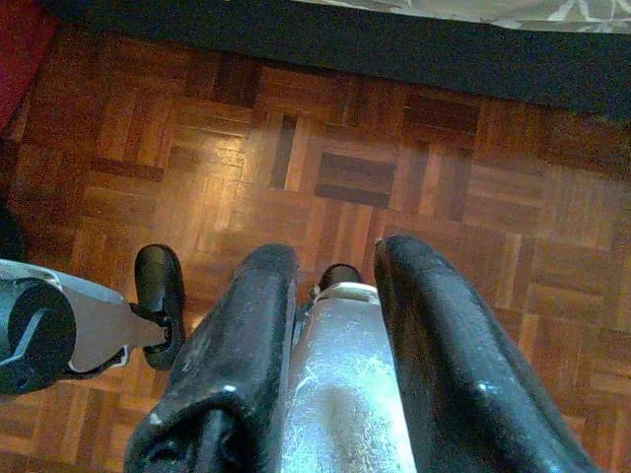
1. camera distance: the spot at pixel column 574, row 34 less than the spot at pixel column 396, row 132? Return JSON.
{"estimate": true}
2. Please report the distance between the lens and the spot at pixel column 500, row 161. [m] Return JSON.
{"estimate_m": 0.686}
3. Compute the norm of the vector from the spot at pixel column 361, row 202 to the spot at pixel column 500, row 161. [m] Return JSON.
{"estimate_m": 0.255}
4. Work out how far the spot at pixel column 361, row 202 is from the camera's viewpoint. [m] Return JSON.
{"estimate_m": 0.683}
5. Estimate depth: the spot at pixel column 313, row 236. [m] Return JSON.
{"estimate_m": 0.683}
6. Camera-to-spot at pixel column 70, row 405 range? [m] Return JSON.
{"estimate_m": 0.692}
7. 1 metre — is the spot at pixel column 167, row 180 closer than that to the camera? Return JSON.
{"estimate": true}
